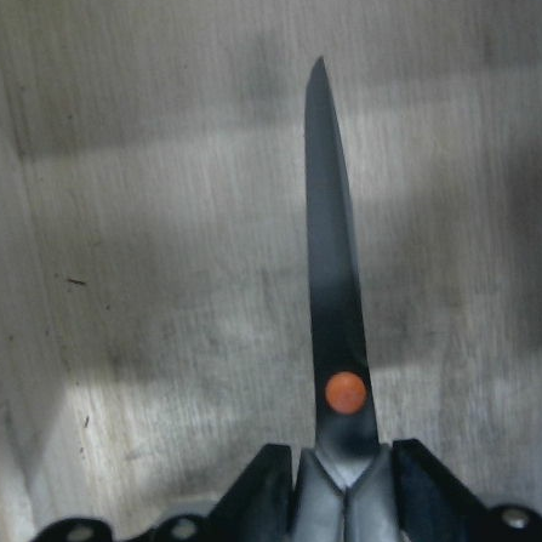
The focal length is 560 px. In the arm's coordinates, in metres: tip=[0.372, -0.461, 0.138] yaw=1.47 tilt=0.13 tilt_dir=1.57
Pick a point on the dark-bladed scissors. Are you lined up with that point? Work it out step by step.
Dark-bladed scissors: at (331, 286)
Where the gripper would land: (339, 468)
Error right in the picture: about -0.005 m
Error up in the picture: about 0.055 m
Picture right, in the arm's axes = (cos(yaw), sin(yaw)) = (cos(1.47), sin(1.47)) = (0.101, 0.995)
Picture up, in the arm's axes = (-sin(yaw), cos(yaw)) = (-0.995, 0.101)
Move = error right * picture right + error up * picture up = -0.005 * (0.101, 0.995) + 0.055 * (-0.995, 0.101) = (-0.055, 0.001) m
Goal = tip + move = (0.372, -0.461) + (-0.055, 0.001) = (0.317, -0.460) m
Distance to move = sqrt((-0.055)^2 + 0.001^2) = 0.055 m
Lined up (within 0.02 m)? 0.055 >= 0.02, so no
